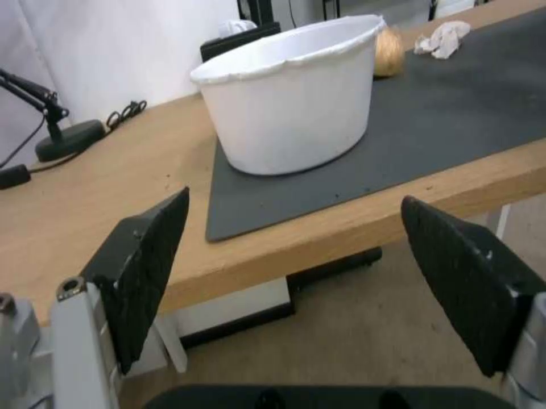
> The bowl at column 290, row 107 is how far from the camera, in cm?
around 25.6 cm
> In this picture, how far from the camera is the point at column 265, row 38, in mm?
around 429 mm
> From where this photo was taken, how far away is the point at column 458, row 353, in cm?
around 93.0 cm
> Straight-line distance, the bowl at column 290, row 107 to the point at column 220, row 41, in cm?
around 48.1 cm
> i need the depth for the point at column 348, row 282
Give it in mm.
around 1241 mm
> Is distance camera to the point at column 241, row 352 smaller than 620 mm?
no
